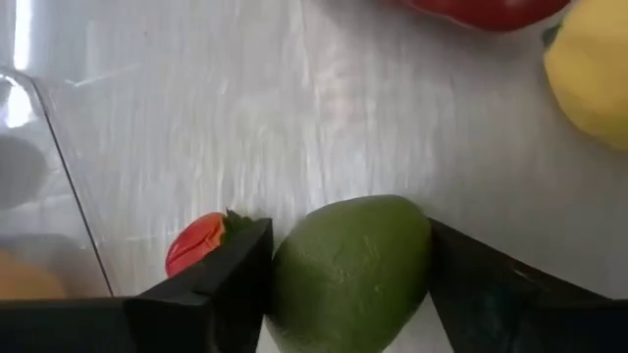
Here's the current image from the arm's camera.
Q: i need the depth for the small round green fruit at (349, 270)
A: 81 millimeters
